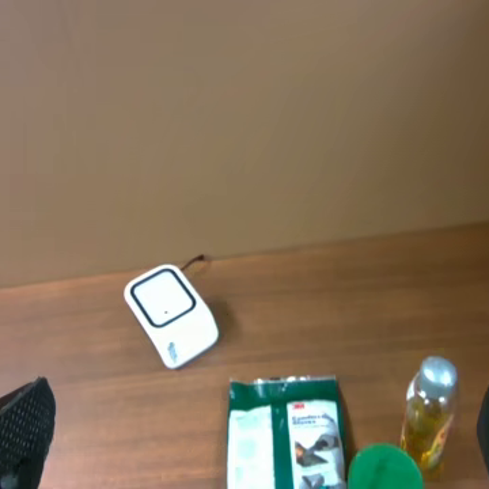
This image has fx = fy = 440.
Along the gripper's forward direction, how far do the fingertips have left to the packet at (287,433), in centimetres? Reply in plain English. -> The remaining forward travel before the fingers are even with the packet at (287,433) is 29.3 centimetres.
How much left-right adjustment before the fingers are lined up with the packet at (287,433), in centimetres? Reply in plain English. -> Taken left-right from the claw, the packet at (287,433) is located 2.2 centimetres right.
